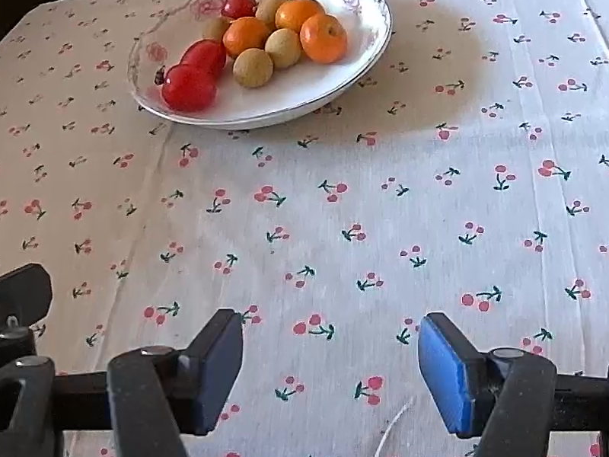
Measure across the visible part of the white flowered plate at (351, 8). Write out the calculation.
Actual size ≈ 18.3 cm
Edges: (134, 96), (386, 4)
Size in pixels = √((386 − 134)² + (96 − 4)²) = 268 px
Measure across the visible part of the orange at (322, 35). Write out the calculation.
Actual size ≈ 3.5 cm
Edges: (317, 13), (329, 62)
Size in pixels = √((329 − 317)² + (62 − 13)²) = 50 px
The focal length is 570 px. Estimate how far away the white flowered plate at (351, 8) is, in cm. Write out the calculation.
Depth = focal length × actual size / size in pixels = 570 × 18.3 / 268 = 38.9 cm
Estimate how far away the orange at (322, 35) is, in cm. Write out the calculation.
Depth = focal length × actual size / size in pixels = 570 × 3.5 / 50 = 39.9 cm
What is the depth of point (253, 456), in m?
0.230
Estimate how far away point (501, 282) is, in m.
0.268
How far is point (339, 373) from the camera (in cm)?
25.2
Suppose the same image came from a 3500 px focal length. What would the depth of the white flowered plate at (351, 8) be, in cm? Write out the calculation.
Depth = focal length × actual size / size in pixels = 3500 × 18.3 / 268 = 239.0 cm
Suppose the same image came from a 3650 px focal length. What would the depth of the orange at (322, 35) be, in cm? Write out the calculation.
Depth = focal length × actual size / size in pixels = 3650 × 3.5 / 50 = 255.5 cm
